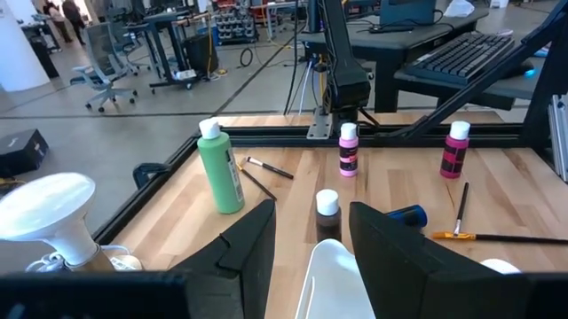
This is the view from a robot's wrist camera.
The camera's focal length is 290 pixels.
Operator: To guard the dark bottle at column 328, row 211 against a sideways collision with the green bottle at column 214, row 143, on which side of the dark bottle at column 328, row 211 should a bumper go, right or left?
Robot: left
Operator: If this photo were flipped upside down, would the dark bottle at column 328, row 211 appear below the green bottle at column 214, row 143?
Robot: no
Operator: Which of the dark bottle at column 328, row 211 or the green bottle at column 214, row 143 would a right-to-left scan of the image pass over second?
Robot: the green bottle
